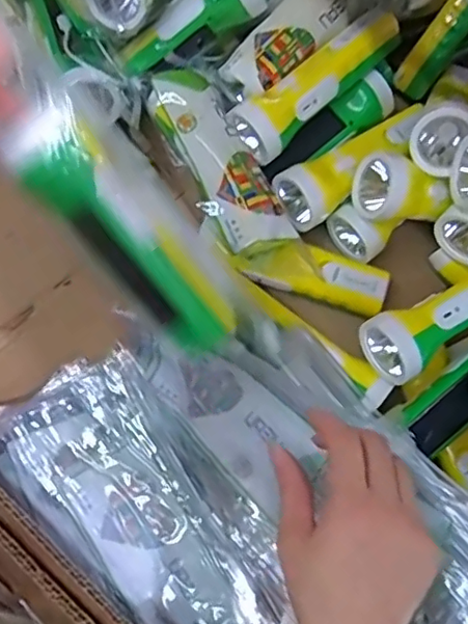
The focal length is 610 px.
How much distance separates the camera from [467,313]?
0.44 meters

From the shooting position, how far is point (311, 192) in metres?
0.51

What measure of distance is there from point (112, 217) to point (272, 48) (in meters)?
0.27

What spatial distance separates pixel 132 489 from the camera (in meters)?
0.49

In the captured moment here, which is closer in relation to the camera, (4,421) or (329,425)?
(329,425)

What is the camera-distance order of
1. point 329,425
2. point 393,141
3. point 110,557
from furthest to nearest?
point 393,141
point 110,557
point 329,425

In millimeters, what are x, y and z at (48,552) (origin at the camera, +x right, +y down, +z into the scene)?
(-120, 156, 390)

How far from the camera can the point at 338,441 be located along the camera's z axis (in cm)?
33.7

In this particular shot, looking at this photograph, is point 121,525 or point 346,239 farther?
point 346,239

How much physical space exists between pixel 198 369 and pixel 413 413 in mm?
170

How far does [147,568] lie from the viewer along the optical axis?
1.540 feet

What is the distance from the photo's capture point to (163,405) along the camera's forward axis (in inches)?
20.36

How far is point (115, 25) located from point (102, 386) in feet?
0.97

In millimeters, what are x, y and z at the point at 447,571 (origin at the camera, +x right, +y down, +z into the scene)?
(133, 162, 372)

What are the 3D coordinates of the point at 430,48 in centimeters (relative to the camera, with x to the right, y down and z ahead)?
(16.6, -22.3, 51.8)

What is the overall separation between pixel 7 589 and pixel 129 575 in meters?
0.09

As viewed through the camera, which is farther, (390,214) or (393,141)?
(393,141)

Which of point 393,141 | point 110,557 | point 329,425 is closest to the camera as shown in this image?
point 329,425

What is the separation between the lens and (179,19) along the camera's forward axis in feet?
1.68

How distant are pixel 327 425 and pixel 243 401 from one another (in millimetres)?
131

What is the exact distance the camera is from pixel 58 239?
60.6 cm

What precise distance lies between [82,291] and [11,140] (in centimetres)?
26.1

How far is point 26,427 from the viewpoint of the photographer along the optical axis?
0.50 meters
